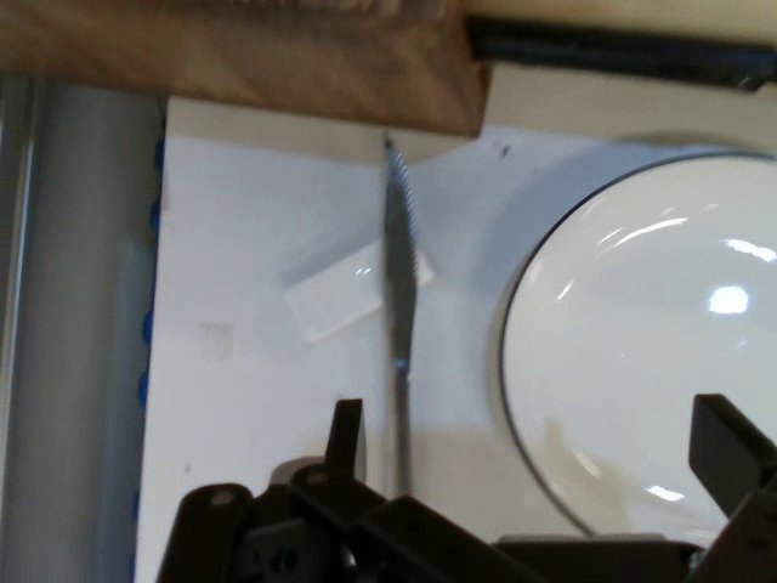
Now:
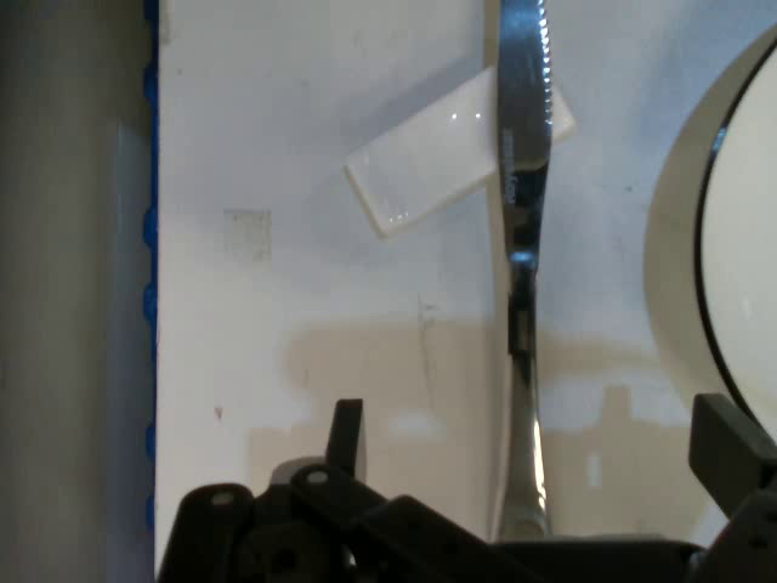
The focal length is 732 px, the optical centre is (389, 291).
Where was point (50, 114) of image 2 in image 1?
[73, 232]
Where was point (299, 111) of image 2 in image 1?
[256, 257]
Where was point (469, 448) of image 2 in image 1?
hidden
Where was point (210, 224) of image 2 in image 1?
[190, 333]
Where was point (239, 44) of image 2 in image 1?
[219, 211]
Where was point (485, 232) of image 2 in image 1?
[378, 345]
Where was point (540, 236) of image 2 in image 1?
[411, 350]
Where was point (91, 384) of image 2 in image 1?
[88, 457]
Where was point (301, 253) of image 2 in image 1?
[252, 355]
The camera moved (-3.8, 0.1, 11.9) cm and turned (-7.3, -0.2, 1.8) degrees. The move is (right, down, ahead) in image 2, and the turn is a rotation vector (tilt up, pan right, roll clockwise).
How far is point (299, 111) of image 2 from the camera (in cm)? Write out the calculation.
In image 1: (256, 257)
Lens distortion: small
With the camera's turn undone = (256, 257) rotated by (7.3, 0.2, -1.8) degrees = (254, 167)
Disparity in y = 167 - 111 = 56 px
Pixels from centre = 167 - 291 = -124 px
Depth = (focal length * move down - pixels from centre * move ahead) / disparity = (732 * 0.1 - (-124) * 11.9) / 56 = (73.2 - (-1475.6)) / 56 = 1548.8 / 56 = 27.7 cm
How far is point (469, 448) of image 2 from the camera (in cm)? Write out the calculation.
In image 1: hidden, so can't triangulate
Depth by eye ≈ 26.4 cm
